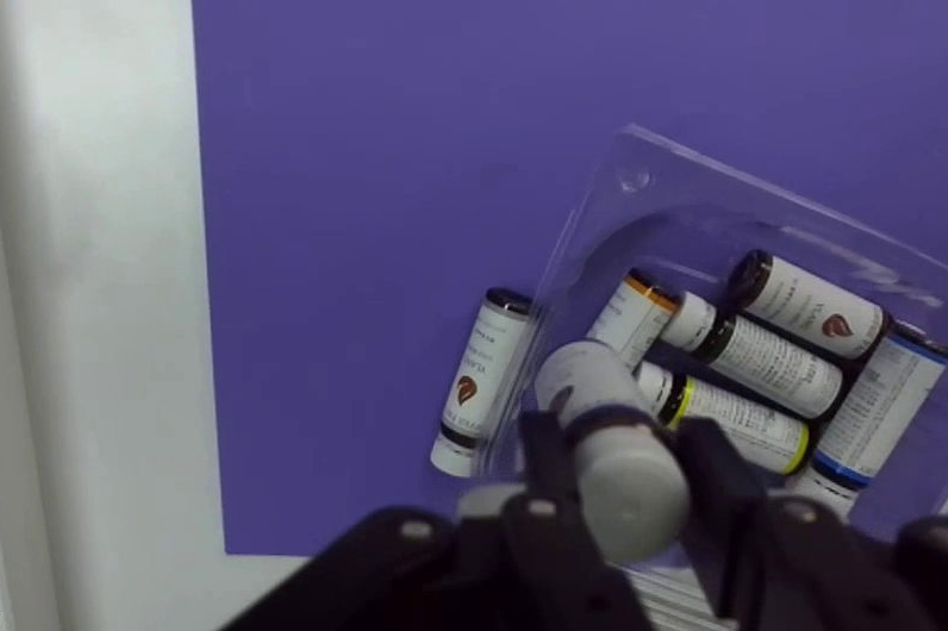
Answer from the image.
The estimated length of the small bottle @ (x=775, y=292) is 6cm.
